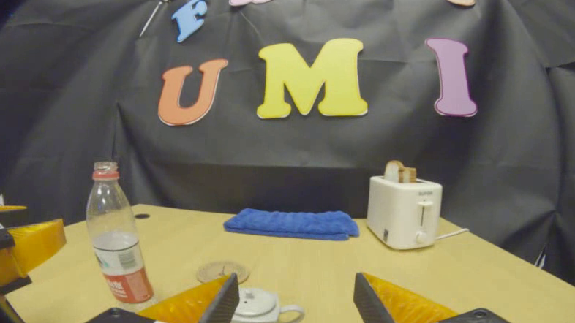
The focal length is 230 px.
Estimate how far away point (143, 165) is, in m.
0.90
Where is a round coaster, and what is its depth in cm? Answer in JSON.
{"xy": [219, 269], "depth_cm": 38.5}
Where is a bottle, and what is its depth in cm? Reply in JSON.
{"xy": [111, 220], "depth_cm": 19.2}
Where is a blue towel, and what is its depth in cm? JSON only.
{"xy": [329, 225], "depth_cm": 64.3}
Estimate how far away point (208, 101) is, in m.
0.82
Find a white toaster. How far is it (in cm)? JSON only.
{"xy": [404, 205], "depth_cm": 46.2}
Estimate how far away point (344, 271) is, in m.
0.40
